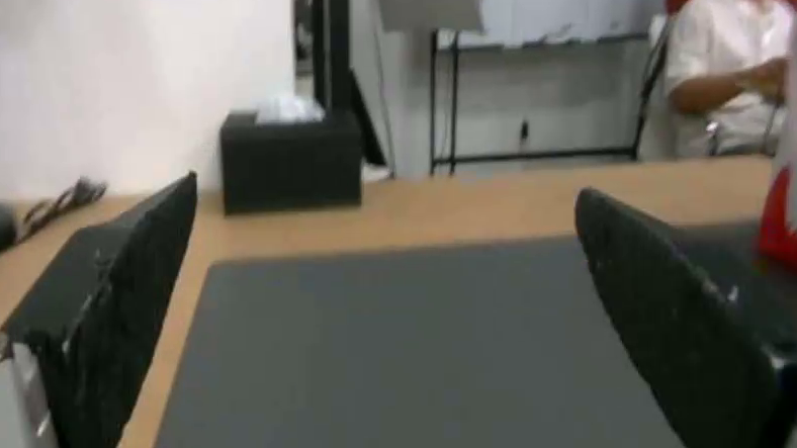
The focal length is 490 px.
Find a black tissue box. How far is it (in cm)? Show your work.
Location: (281, 166)
Edges: (222, 164), (361, 154)
Span in the image = √((361 - 222)² + (164 - 154)²) = 139 px
Actual span ≈ 19.5 cm
Depth = focal length · actual span / span in the image = 490 · 19.5 / 139 = 68.7 cm
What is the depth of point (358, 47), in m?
2.96
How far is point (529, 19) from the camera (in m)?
2.88
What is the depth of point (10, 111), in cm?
74.3
